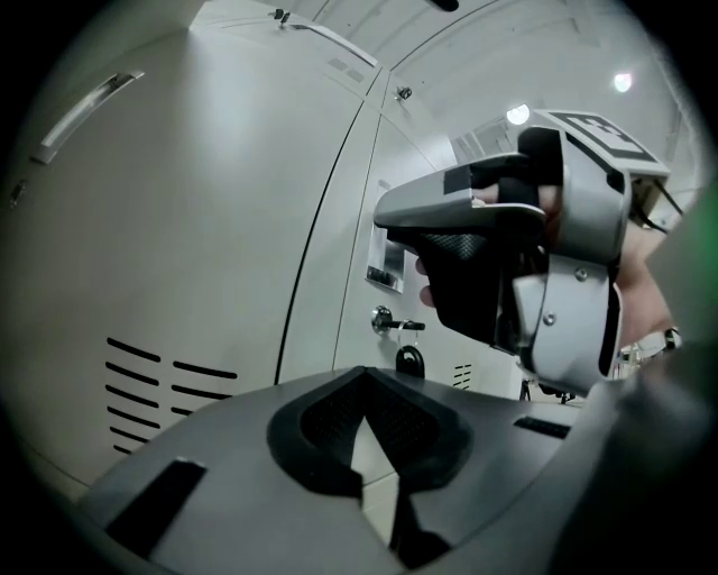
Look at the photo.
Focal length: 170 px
Q1. Distance between point column 306, row 393 and point column 305, row 306 please
In mm, please.
A1. 45

Q2. Calculate the distance from point column 415, row 148 to point column 371, row 290. In mm, please.
A2. 263

Q3. I'd like the distance from the camera to point column 232, row 148. In mm, please.
A3. 71

Q4. Could you estimate how far point column 415, row 148 is from the camera? In mm, please.
A4. 225

Q5. So how far away from us is point column 320, row 371 in this picture? In mm, please.
A5. 88

